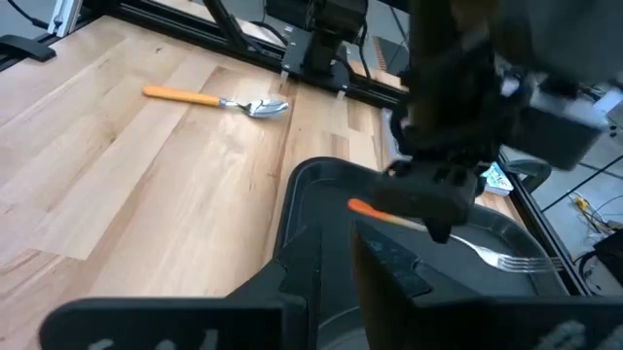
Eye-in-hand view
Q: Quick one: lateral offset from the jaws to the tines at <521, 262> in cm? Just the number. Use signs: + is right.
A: 27.1
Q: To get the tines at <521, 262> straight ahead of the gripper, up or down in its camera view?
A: down
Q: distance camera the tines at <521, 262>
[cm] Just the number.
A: 41.4
